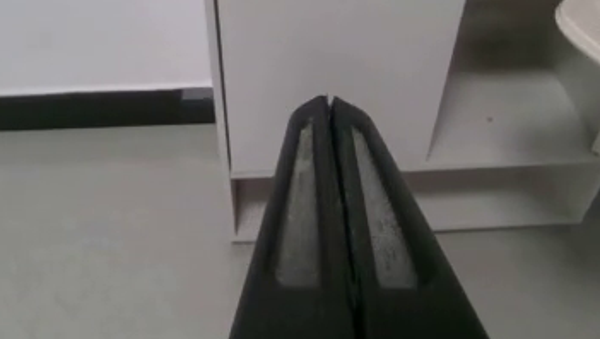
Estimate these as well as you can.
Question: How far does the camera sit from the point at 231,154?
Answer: About 0.578 m.

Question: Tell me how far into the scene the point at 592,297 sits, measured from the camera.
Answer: About 0.687 m.

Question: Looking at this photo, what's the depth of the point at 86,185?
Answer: About 0.743 m.

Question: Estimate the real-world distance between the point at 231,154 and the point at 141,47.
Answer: About 0.262 m.

